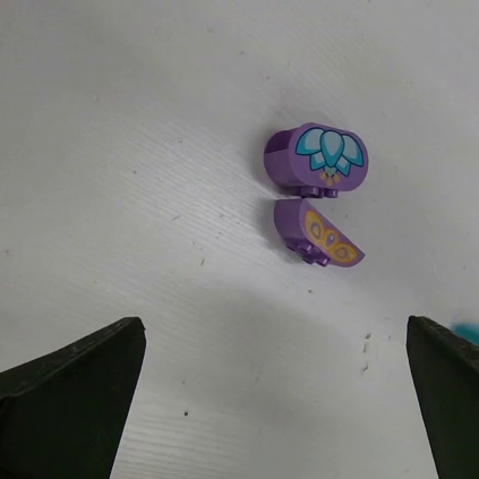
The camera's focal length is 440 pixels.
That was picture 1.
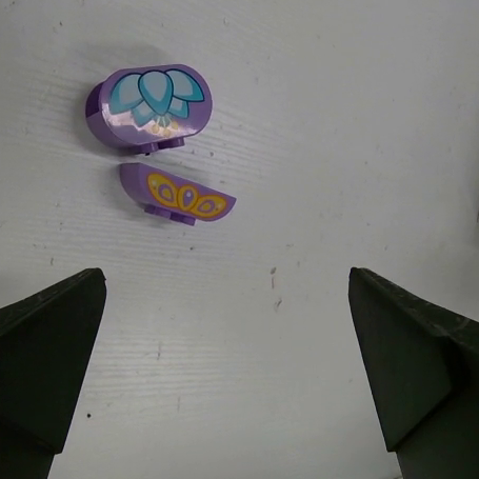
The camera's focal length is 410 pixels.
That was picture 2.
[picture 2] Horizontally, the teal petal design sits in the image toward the left.
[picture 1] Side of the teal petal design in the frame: right.
